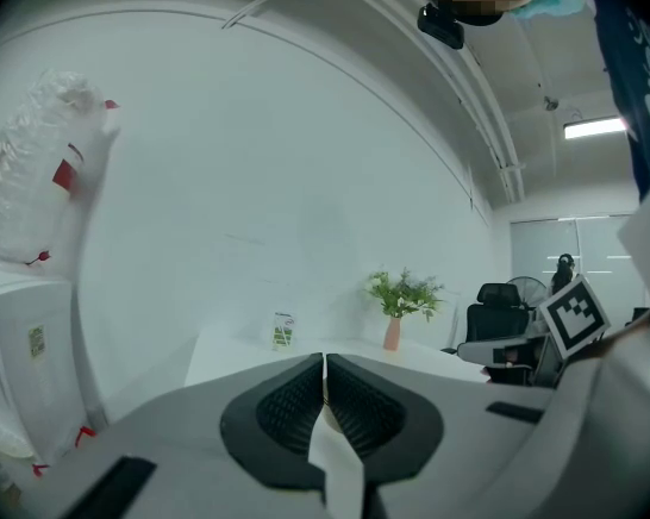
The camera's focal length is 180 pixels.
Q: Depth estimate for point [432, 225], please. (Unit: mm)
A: 1114 millimetres
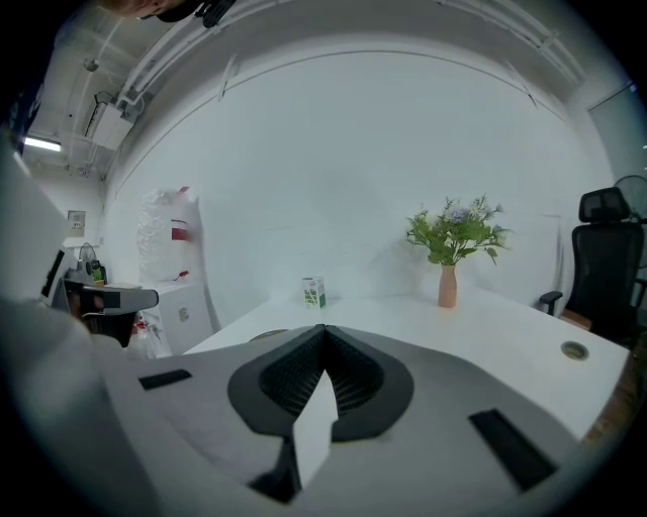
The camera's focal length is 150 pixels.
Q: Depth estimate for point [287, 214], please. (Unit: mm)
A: 610 millimetres
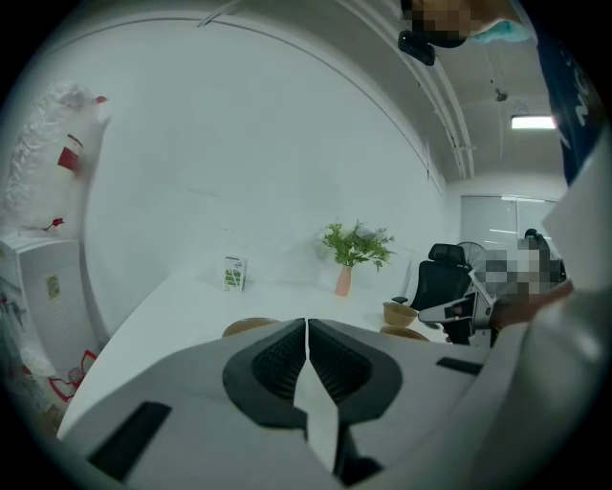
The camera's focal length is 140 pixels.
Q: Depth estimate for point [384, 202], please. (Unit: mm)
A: 929 millimetres
